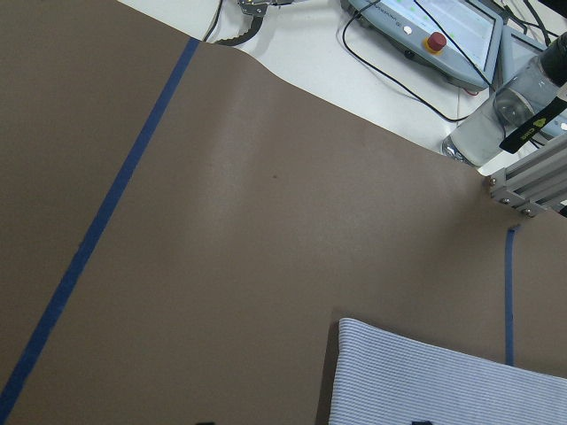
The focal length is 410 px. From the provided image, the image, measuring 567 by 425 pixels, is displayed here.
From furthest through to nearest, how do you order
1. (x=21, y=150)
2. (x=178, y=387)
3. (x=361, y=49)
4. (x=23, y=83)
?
(x=361, y=49)
(x=23, y=83)
(x=21, y=150)
(x=178, y=387)

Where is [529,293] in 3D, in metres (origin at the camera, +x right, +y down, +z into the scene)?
(0.267, 0.085, 0.446)

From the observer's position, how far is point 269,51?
58.8cm

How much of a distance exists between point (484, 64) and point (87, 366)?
2.435 feet

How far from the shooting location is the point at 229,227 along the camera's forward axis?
352mm

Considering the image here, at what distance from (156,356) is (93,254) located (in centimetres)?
8.8

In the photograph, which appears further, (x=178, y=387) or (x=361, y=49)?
(x=361, y=49)

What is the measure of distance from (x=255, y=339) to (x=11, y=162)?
9.01 inches

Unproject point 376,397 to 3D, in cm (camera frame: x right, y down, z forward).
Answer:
(7.6, 15.0, 33.9)

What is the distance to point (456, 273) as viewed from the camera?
1.381ft

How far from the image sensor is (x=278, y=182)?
0.386 meters

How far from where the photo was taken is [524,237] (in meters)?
0.476

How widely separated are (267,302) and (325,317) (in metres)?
0.054

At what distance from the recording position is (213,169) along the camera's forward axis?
367mm

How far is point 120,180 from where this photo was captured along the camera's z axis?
33.3 cm

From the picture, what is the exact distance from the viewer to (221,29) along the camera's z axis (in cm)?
57.3

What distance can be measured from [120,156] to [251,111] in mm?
134

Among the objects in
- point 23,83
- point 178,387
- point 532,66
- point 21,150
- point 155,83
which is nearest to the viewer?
point 178,387

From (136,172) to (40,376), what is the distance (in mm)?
163

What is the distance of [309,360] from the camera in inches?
13.09

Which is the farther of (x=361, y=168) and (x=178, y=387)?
(x=361, y=168)

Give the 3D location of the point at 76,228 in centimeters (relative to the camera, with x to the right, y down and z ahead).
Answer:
(-15.5, 1.0, 30.7)

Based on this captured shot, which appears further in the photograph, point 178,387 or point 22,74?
point 22,74
